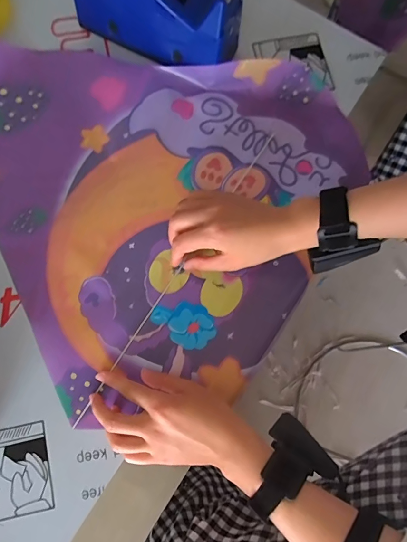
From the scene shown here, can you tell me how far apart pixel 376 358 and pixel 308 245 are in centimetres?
63.6

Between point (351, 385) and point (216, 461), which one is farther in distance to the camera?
point (351, 385)

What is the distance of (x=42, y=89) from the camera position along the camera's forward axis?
0.50m

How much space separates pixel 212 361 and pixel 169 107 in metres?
0.33

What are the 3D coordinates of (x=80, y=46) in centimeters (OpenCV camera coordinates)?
(-16.9, -29.6, 52.5)

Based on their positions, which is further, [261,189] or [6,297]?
[261,189]

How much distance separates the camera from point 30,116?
48.5 cm

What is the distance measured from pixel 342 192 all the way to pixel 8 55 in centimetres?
44.9

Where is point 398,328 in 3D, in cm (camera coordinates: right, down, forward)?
(48.2, 15.3, 91.1)

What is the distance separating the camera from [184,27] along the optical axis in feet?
1.52

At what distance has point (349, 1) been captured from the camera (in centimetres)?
71.5

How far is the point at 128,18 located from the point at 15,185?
0.25 m

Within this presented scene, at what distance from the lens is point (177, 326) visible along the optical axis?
0.41 metres

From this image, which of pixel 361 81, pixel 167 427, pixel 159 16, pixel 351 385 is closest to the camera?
pixel 167 427

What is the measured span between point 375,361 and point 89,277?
746 millimetres

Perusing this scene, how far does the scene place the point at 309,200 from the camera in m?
0.39

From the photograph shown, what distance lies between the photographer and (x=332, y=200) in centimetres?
37.1

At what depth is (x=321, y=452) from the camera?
1.116 feet

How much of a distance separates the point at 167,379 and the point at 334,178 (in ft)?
1.07

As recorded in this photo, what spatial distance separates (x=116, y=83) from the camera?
1.631ft

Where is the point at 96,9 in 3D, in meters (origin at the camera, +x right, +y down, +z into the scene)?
(-0.136, -0.320, 0.493)

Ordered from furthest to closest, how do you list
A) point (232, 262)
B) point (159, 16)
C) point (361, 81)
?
point (361, 81) → point (159, 16) → point (232, 262)
